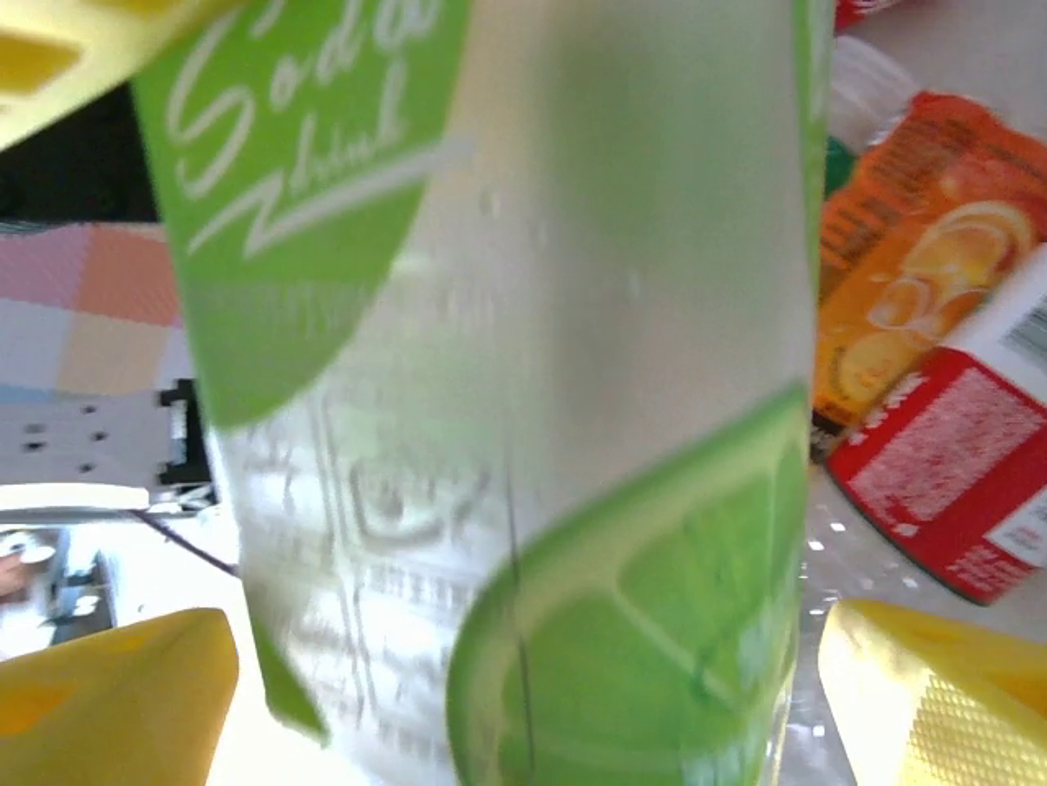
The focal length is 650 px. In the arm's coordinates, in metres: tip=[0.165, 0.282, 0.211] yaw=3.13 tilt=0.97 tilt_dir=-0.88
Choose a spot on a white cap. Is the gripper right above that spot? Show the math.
White cap: pixel (874, 89)
Where the gripper would land: (526, 637)
Offset right in the image ≈ 0.024 m
Offset up in the image ≈ 0.166 m
Image right, in the arm's axes = (cos(yaw), sin(yaw)) = (cos(3.13), sin(3.13)) = (-1.000, 0.012)
Image up, in the arm's axes = (-sin(yaw), cos(yaw)) = (-0.012, -1.000)
Move = offset right * image right + offset up * image up = 0.024 * (-1.000, 0.012) + 0.166 * (-0.012, -1.000) = (-0.026, -0.166) m
Target = tip + move = (0.165, 0.282) + (-0.026, -0.166) = (0.139, 0.116) m
Length of the move = sqrt((-0.026)^2 + (-0.166)^2) = 0.168 m
Lined up (within 0.02 m)? 0.168 >= 0.02, so no
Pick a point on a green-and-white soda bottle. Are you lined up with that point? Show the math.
Green-and-white soda bottle: pixel (493, 238)
Where the gripper would land: (526, 637)
Offset right in the image ≈ 0.043 m (measured in the arm's xy plane; from this camera angle, the point appears left of the landing spot)
Offset up in the image ≈ 0.030 m
Image right, in the arm's axes = (cos(yaw), sin(yaw)) = (cos(3.13), sin(3.13)) = (-1.000, 0.012)
Image up, in the arm's axes = (-sin(yaw), cos(yaw)) = (-0.012, -1.000)
Move = offset right * image right + offset up * image up = 0.043 * (-1.000, 0.012) + 0.030 * (-0.012, -1.000) = (-0.043, -0.029) m
Target = tip + move = (0.165, 0.282) + (-0.043, -0.029) = (0.122, 0.253) m
Length of the move = sqrt((-0.043)^2 + (-0.029)^2) = 0.052 m
Lined up (within 0.02 m)? 0.052 >= 0.02, so no
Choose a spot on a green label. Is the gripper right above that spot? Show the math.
Green label: pixel (292, 123)
Where the gripper would land: (526, 637)
Offset right in the image ≈ 0.032 m (measured in the arm's xy plane; from this camera angle, the point appears left of the landing spot)
Offset up in the image ≈ 0.039 m
Image right, in the arm's axes = (cos(yaw), sin(yaw)) = (cos(3.13), sin(3.13)) = (-1.000, 0.012)
Image up, in the arm's axes = (-sin(yaw), cos(yaw)) = (-0.012, -1.000)
Move = offset right * image right + offset up * image up = 0.032 * (-1.000, 0.012) + 0.039 * (-0.012, -1.000) = (-0.032, -0.039) m
Target = tip + move = (0.165, 0.282) + (-0.032, -0.039) = (0.133, 0.243) m
Length of the move = sqrt((-0.032)^2 + (-0.039)^2) = 0.050 m
Lined up (within 0.02 m)? 0.050 >= 0.02, so no
